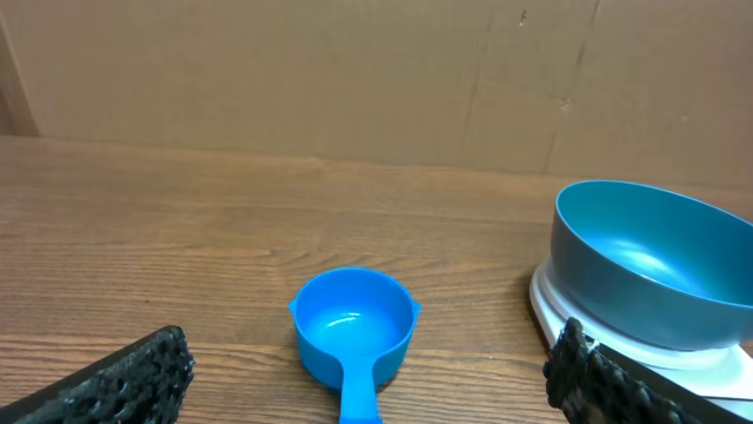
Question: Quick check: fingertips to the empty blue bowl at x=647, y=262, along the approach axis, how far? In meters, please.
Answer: Close to 0.232 m.

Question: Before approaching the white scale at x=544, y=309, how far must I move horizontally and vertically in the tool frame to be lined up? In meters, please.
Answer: To line the gripper up with the white scale at x=544, y=309 in its own frame, it should move 0.142 m to the right and 0.144 m down.

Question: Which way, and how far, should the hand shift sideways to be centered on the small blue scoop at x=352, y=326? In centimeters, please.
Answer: Best guess: 2.0 cm to the left.

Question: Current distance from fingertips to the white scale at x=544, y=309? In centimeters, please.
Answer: 27.4 cm from the fingertips.

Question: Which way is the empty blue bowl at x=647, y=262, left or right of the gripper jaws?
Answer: Confirmed: right.

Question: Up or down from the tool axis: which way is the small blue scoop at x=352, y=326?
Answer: You'd move down.

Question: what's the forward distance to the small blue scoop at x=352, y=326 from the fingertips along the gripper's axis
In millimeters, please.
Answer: 168 mm forward.

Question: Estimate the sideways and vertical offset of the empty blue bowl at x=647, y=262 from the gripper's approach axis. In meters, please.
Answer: It's 0.256 m to the right and 0.128 m down in the gripper's frame.

